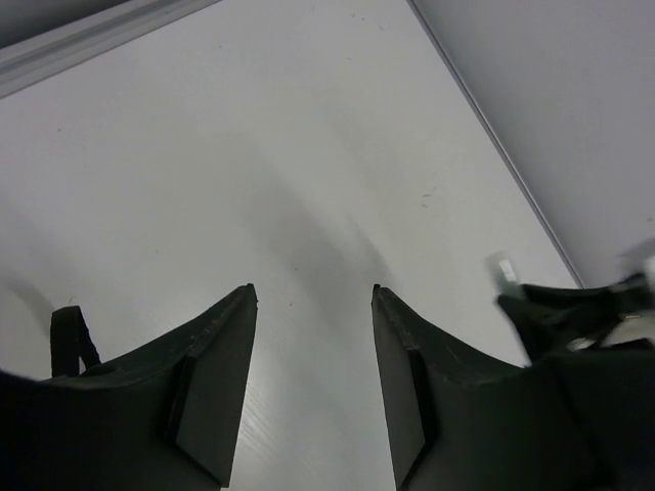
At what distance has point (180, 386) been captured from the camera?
7.8 centimetres

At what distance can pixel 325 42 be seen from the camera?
1.731 ft

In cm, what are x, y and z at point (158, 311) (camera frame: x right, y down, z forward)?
(-15.7, 5.9, 36.2)

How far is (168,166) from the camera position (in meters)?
0.39

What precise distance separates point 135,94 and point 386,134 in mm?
319

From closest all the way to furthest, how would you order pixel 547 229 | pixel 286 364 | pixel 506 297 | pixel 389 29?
1. pixel 506 297
2. pixel 286 364
3. pixel 389 29
4. pixel 547 229

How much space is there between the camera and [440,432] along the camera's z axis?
0.213 feet

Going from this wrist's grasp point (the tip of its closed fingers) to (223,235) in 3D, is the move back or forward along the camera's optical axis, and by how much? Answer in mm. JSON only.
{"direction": "forward", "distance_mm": 258}

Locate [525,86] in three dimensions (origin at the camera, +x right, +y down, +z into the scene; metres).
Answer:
(0.330, -0.271, 0.675)

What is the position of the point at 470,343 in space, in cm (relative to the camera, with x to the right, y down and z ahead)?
(20.1, 14.1, 57.8)

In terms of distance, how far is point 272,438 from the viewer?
39.8 cm

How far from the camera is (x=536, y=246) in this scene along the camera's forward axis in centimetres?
71.9

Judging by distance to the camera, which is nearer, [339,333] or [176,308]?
[176,308]

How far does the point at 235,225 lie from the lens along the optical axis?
0.42 metres

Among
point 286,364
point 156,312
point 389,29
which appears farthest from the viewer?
point 389,29

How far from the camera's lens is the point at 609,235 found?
2.512 ft

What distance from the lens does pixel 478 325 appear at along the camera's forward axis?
0.59 meters

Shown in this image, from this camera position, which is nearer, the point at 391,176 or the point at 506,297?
the point at 506,297

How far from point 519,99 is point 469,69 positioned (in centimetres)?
10.3

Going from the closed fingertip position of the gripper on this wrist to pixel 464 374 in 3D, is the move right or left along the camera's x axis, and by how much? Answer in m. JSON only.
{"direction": "right", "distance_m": 0.029}

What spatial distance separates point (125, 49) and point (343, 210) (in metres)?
0.28

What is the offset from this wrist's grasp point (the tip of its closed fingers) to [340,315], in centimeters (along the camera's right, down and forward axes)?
(1.7, 6.3, 31.7)

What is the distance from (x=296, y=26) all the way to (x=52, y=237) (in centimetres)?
37.4

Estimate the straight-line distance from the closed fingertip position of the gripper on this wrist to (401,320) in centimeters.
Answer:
4.9

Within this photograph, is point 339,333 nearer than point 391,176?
Yes

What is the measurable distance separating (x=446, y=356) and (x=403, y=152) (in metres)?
0.52
